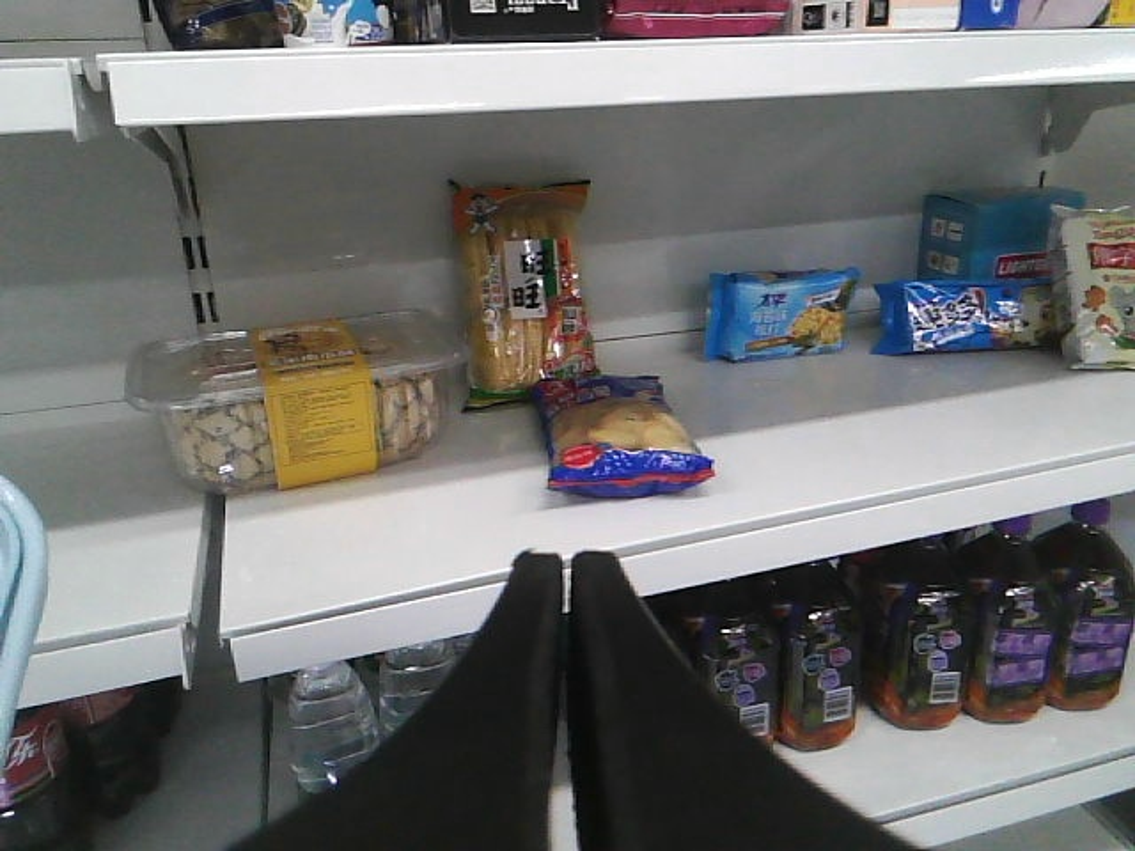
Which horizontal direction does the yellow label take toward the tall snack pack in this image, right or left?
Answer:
Right.
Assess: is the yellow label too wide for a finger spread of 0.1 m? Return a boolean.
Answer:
False
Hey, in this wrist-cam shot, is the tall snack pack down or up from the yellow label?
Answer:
Down.
